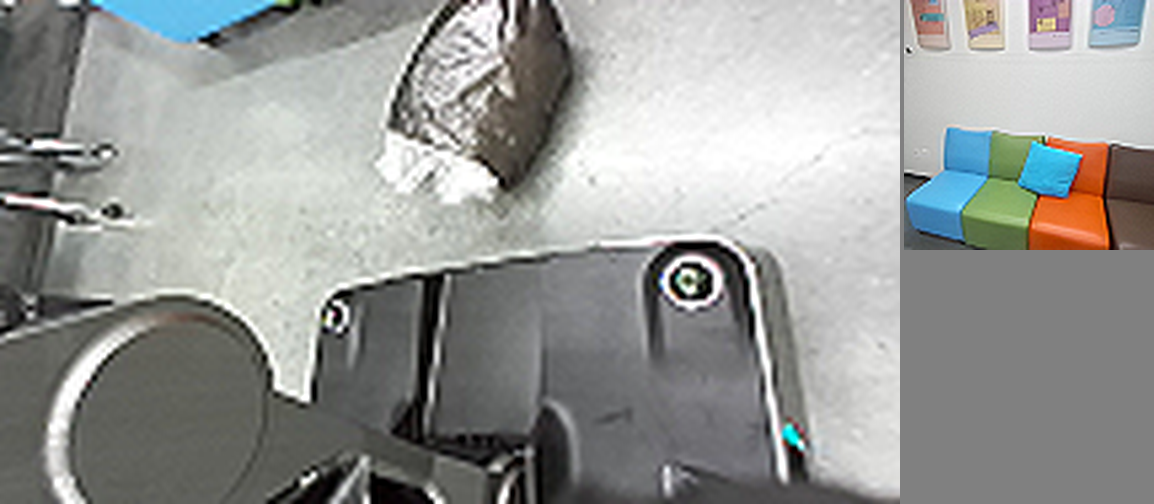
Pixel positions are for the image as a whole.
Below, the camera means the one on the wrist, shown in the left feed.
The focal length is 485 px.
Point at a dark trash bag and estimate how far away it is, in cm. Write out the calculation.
Pixel: (490, 88)
Edges: (410, 75), (548, 121)
Apparent size = √((548 − 410)² + (121 − 75)²) = 145 px
Physical size ≈ 26.1 cm
Distance from the camera = focal length × physical size ÷ apparent size = 485 × 26.1 ÷ 145 = 87.3 cm
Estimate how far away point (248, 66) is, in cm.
164.0
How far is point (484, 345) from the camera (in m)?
0.67
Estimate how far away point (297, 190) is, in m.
1.38
